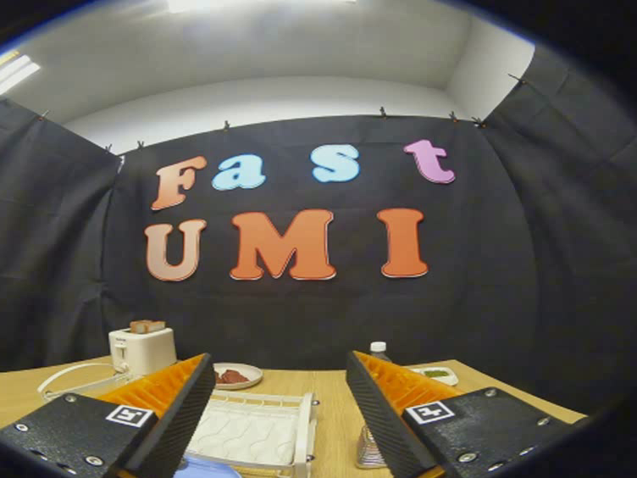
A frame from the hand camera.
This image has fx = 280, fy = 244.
The distance from the camera to pixel <221, 192> comes out to 97.9 cm.
From where the picture was taken, pixel <408, 97> is about 164.9 cm away.
Seen from the camera, pixel <444, 194> lies at a depth of 93.0 cm.
